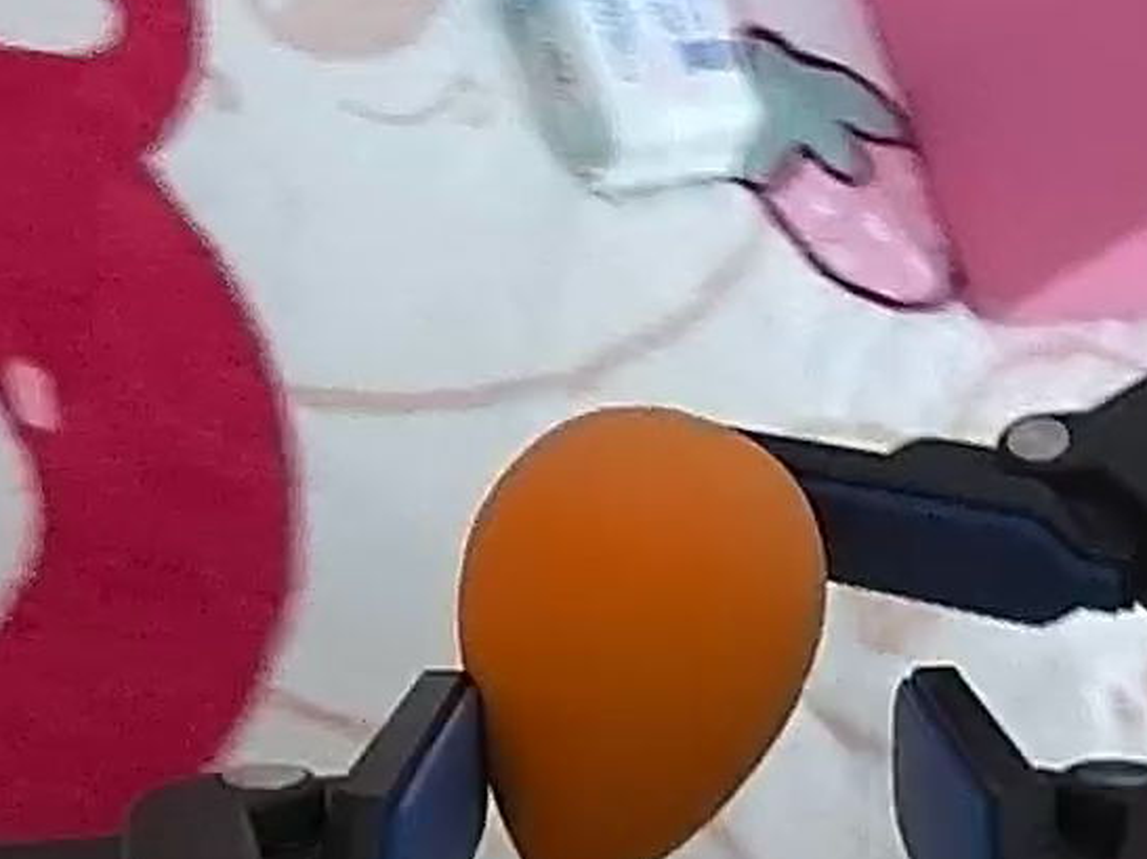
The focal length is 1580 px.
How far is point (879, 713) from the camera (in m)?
0.329
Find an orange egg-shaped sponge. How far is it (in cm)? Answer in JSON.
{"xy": [639, 582], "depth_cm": 14.5}
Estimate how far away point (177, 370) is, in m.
0.278
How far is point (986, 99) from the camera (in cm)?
38.6
